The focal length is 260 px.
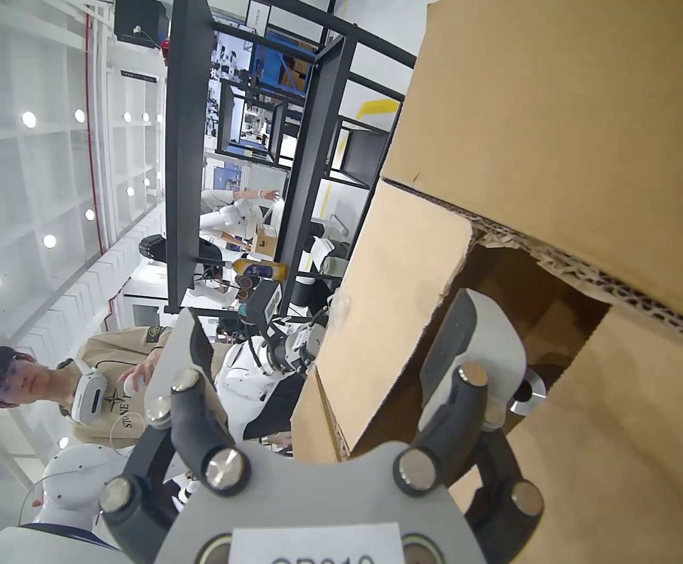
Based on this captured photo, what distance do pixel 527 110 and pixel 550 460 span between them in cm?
14.1

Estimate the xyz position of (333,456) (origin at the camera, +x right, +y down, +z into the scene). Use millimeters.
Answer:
(0, 167, 242)

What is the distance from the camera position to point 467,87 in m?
0.129

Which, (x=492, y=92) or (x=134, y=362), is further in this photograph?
(x=134, y=362)

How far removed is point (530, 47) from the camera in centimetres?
9.4

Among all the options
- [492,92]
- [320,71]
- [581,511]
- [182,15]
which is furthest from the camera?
[320,71]

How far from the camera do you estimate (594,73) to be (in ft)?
0.242

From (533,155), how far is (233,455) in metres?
0.142

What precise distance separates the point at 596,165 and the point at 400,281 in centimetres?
12.6

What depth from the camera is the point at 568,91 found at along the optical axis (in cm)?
8.3

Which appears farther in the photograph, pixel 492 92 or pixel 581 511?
pixel 492 92

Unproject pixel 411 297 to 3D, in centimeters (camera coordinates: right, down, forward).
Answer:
(5.3, 1.3, 17.6)

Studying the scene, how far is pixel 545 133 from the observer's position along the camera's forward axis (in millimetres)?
92

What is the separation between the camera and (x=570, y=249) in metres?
0.085

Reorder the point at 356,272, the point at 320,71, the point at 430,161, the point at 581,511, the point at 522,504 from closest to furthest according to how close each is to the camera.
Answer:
the point at 522,504 → the point at 581,511 → the point at 430,161 → the point at 356,272 → the point at 320,71

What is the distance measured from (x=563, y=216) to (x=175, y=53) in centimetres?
71.6

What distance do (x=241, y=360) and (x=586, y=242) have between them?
47.7 centimetres

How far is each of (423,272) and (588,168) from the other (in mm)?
97

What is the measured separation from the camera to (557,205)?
89mm

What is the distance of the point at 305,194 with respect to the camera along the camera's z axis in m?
0.702

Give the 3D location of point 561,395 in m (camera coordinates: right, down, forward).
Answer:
(0.091, 0.046, 0.097)

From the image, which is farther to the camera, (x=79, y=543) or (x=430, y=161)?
(x=79, y=543)

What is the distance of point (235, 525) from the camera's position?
54 millimetres
